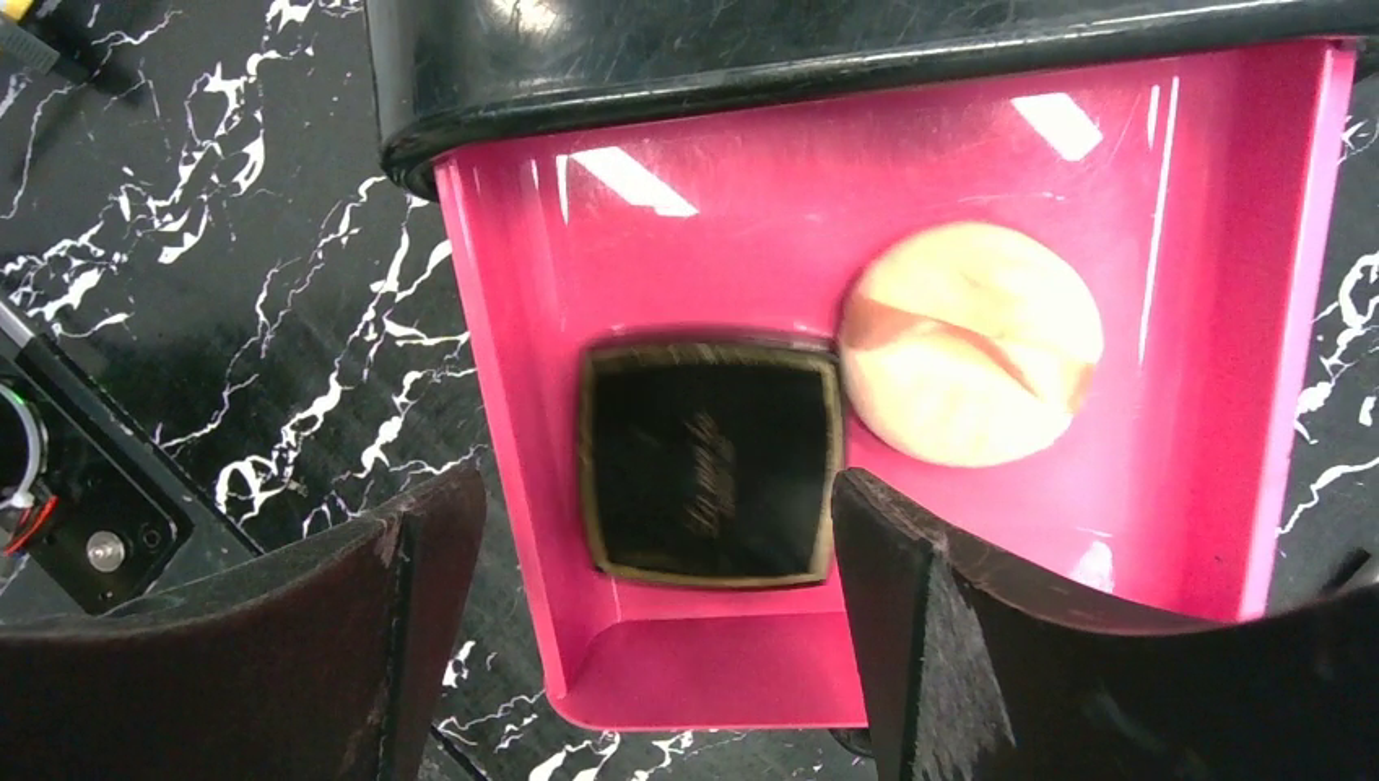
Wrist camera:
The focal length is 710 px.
- The compact seen at column 711, row 418: how wide? Roughly is fine.
- Probably around 66 millimetres.
